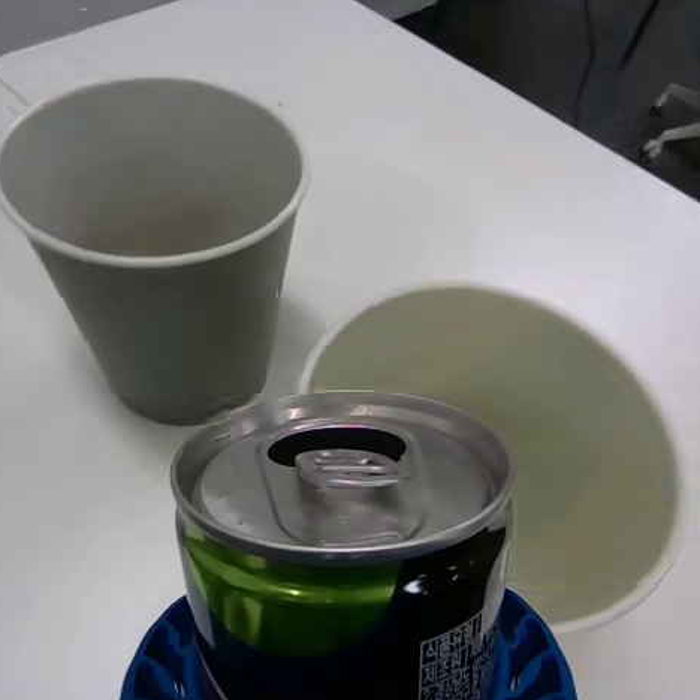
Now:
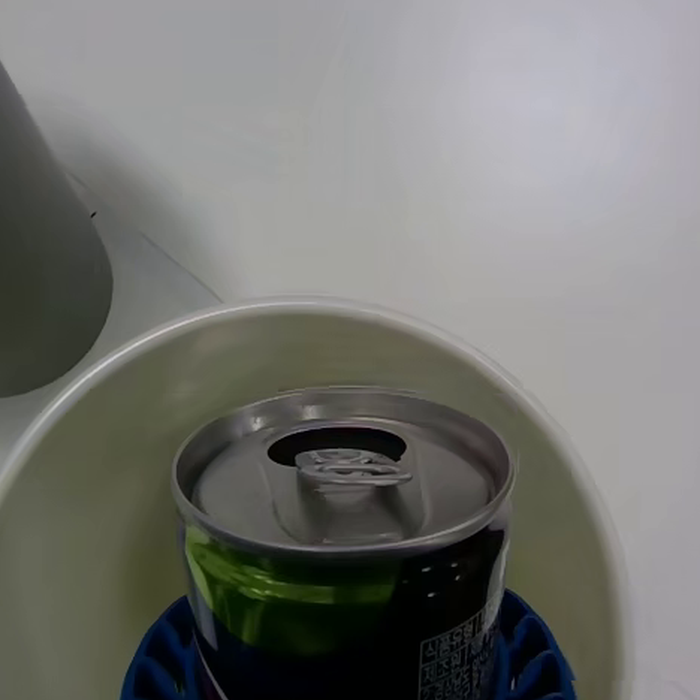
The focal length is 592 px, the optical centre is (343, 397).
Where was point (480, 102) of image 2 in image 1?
[525, 285]
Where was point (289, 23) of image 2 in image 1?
[398, 229]
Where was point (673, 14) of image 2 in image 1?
[647, 252]
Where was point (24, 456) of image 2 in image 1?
[336, 328]
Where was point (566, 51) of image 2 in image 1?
[579, 263]
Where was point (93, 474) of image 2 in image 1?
[340, 379]
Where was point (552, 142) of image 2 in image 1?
[576, 312]
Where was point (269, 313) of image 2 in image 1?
[465, 286]
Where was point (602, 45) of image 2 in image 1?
[603, 263]
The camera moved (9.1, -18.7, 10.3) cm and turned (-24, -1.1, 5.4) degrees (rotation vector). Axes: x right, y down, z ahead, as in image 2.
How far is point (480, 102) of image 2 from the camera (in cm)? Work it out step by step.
Same point in image 1: (525, 285)
Lens distortion: small
Without the rotation = (525, 285) rotated by (24, 1.1, -5.4) degrees = (549, -38)
Shift in y = -38 - 102 = -140 px
Pixels from centre = -38 - 397 = -435 px
Depth = (focal length · move down - pixels from centre · move ahead) / shift = (592 · (-18.7) - (-435) · 10.3) / (-140) = (-11070.4 - (-4480.5)) / (-140) = -6589.9 / (-140) = 47.1 cm
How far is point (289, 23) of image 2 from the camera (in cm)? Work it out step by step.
Same point in image 1: (398, 229)
Lens distortion: too large to triangulate
Depth by eye ≈ 47.7 cm
